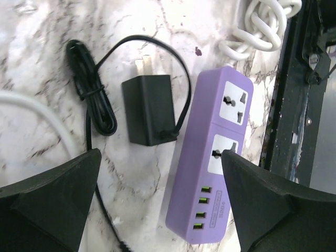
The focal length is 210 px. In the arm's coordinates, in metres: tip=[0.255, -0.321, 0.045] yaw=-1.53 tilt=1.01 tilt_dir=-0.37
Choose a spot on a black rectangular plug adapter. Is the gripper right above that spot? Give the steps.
Black rectangular plug adapter: at (148, 109)
Spot straight below the gripper: (142, 151)
Error right in the image ≈ -0.013 m, ignoring height (the point only appears right of the landing spot because of the viewpoint)
Error up in the image ≈ 0.032 m
Image right, in the arm's axes = (cos(yaw), sin(yaw)) = (cos(-1.53), sin(-1.53)) = (0.041, -0.999)
Image up, in the arm's axes = (-sin(yaw), cos(yaw)) = (0.999, 0.041)
Move = error right × image right + error up × image up = -0.013 × (0.041, -0.999) + 0.032 × (0.999, 0.041) = (0.031, 0.014) m
Goal = tip + move = (0.255, -0.321) + (0.031, 0.014) = (0.286, -0.307) m
Length of the move = √(0.031² + 0.014²) = 0.034 m
Lined up (within 0.02 m)? 0.034 ≥ 0.02, so no
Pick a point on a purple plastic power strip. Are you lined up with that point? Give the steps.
Purple plastic power strip: at (197, 174)
Spot straight below the gripper: (142, 151)
Error right in the image ≈ 0.038 m
Error up in the image ≈ -0.020 m
Image right, in the arm's axes = (cos(yaw), sin(yaw)) = (cos(-1.53), sin(-1.53)) = (0.041, -0.999)
Image up, in the arm's axes = (-sin(yaw), cos(yaw)) = (0.999, 0.041)
Move = error right × image right + error up × image up = 0.038 × (0.041, -0.999) + (-0.020) × (0.999, 0.041) = (-0.018, -0.039) m
Goal = tip + move = (0.255, -0.321) + (-0.018, -0.039) = (0.237, -0.360) m
Length of the move = √((-0.018)² + (-0.039)²) = 0.043 m
Lined up (within 0.02 m)? 0.043 ≥ 0.02, so no
